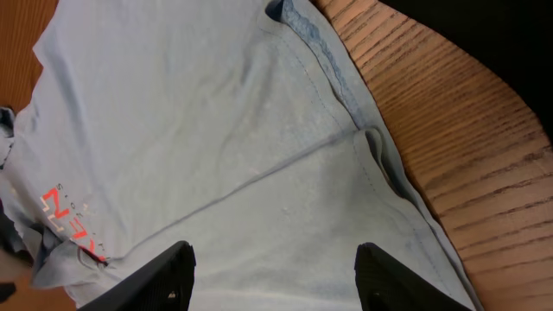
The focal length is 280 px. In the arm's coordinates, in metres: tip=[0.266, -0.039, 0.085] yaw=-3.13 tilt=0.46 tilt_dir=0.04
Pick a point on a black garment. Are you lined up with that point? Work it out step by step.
Black garment: pixel (499, 29)
Spot straight below the gripper: (343, 152)
Offset right in the picture ≈ 0.059 m
Offset up in the picture ≈ 0.070 m
Picture right, in the arm's axes = (cos(yaw), sin(yaw)) = (cos(-3.13), sin(-3.13)) = (-1.000, -0.012)
Picture up, in the arm's axes = (-sin(yaw), cos(yaw)) = (0.012, -1.000)
Move = offset right * picture right + offset up * picture up = 0.059 * (-1.000, -0.012) + 0.070 * (0.012, -1.000) = (-0.058, -0.071) m
New position = tip + move = (0.266, -0.039) + (-0.058, -0.071) = (0.208, -0.110) m
Length of the move = sqrt((-0.058)^2 + (-0.071)^2) = 0.092 m
Lined up (within 0.02 m)? 0.092 >= 0.02, so no
